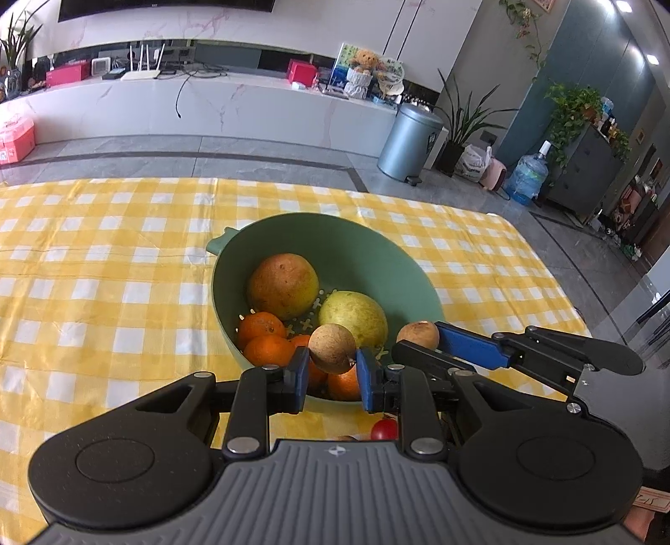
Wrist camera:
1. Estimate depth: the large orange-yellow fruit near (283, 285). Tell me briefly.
Somewhere near 10.6 in.
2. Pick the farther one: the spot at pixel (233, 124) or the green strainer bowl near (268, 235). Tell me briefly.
Farther: the spot at pixel (233, 124)
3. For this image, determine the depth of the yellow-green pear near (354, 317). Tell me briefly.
It's 10.2 in away.
